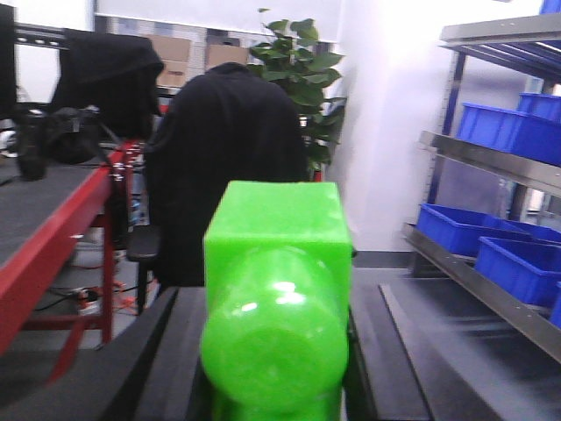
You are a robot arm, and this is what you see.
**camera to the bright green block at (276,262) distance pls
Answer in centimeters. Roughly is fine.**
8 centimeters

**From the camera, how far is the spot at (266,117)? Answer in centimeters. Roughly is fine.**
148 centimeters

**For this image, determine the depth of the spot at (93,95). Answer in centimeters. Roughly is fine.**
177 centimeters

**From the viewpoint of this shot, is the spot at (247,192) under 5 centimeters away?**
no

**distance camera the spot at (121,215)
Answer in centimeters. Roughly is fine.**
151 centimeters

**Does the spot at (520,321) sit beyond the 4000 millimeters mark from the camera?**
no

